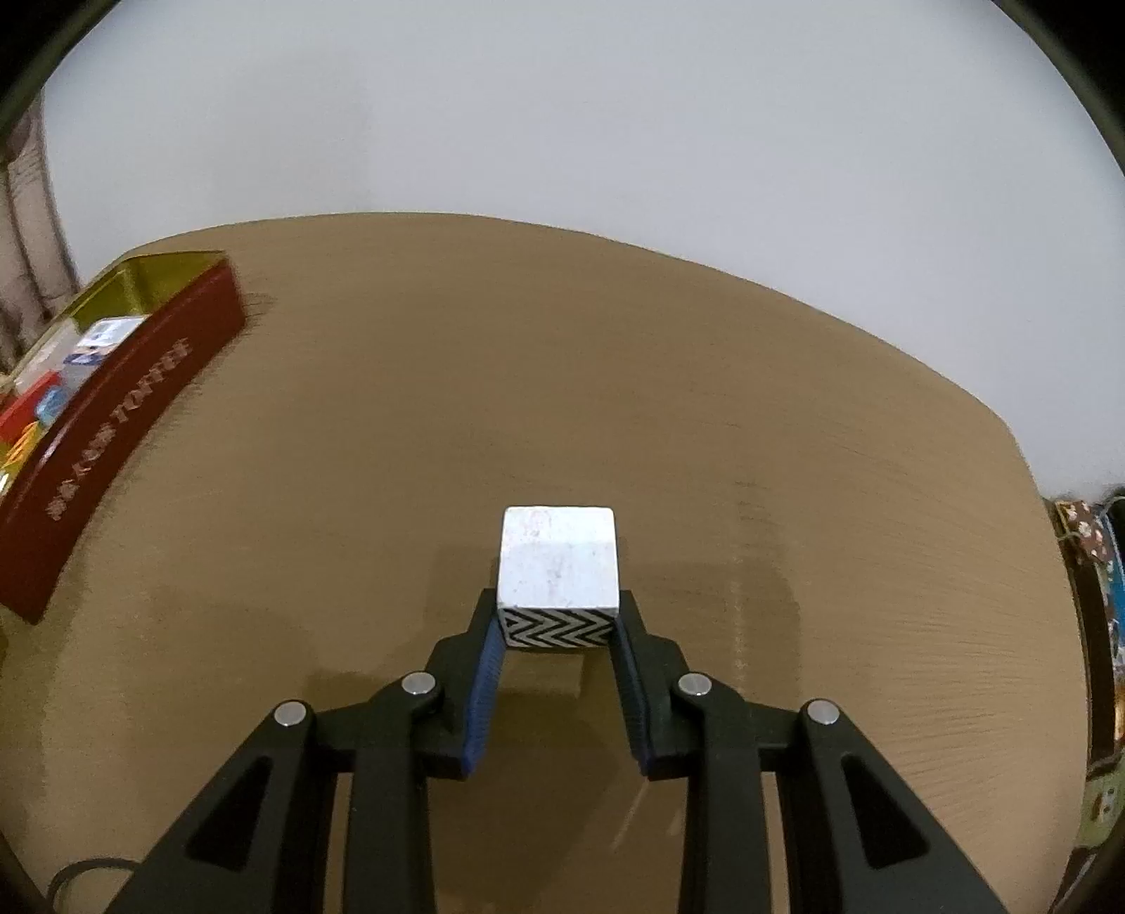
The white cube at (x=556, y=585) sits 10.6 cm from the camera.
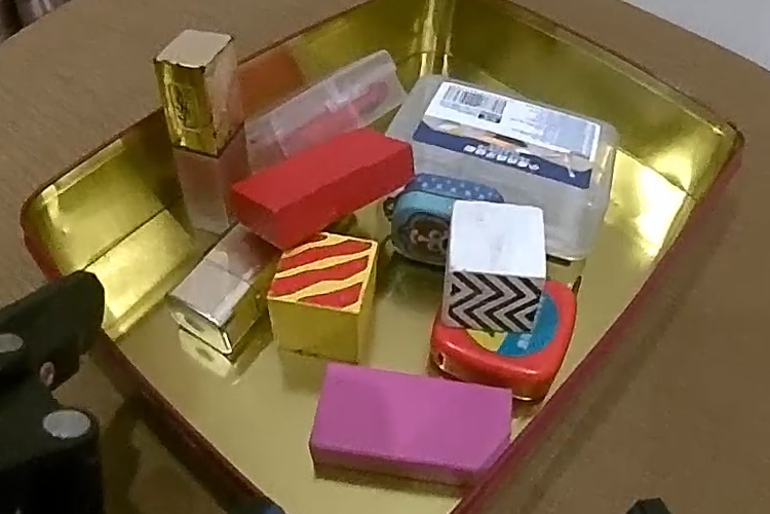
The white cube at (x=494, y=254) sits 19.1 cm from the camera.
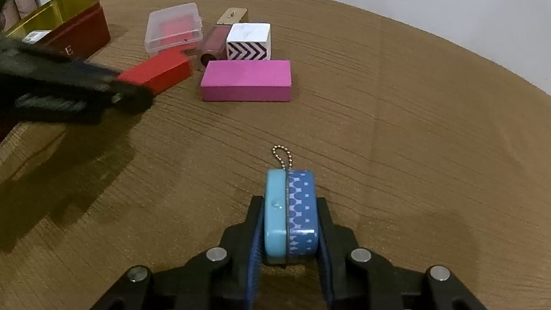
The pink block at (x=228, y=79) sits 17.2 cm from the camera.
